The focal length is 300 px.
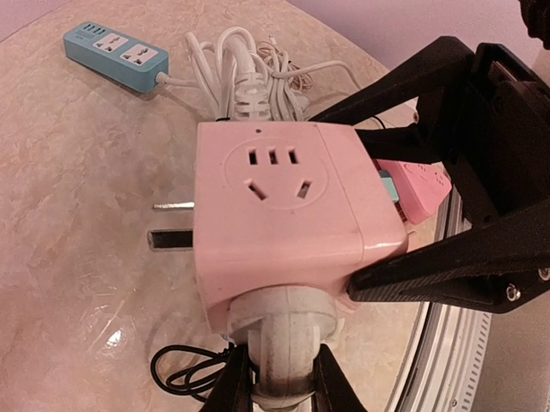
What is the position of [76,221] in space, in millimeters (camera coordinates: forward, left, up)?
(243, 186, -14)

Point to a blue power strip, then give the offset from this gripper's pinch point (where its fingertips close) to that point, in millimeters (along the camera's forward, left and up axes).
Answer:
[116, 53], offset (197, 188, 231)

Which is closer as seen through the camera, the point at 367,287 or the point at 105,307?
the point at 367,287

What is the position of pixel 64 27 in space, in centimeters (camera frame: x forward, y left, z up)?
(32.0, 31.8, 27.0)

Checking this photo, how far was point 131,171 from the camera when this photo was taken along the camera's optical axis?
283mm

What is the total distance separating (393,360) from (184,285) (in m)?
0.248

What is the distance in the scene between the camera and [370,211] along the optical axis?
85mm

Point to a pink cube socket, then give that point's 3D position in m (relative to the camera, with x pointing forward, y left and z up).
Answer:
(284,215), at (0.079, -0.002, -0.002)

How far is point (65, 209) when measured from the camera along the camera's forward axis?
24.2 cm

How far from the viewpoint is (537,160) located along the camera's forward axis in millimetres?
79

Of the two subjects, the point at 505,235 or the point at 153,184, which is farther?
the point at 153,184

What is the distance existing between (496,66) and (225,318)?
5.92 inches

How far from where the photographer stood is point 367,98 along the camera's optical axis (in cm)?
10.8

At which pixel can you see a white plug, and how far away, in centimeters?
(279,330), 7.3 centimeters

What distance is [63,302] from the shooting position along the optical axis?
0.691 ft

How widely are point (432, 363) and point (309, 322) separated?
1.166ft

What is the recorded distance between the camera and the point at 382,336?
312 millimetres

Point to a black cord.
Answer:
[185, 373]

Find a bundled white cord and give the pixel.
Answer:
(245, 77)

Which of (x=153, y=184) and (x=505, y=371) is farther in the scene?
(x=505, y=371)

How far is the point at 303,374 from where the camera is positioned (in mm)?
72

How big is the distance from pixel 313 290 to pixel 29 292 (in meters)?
0.263
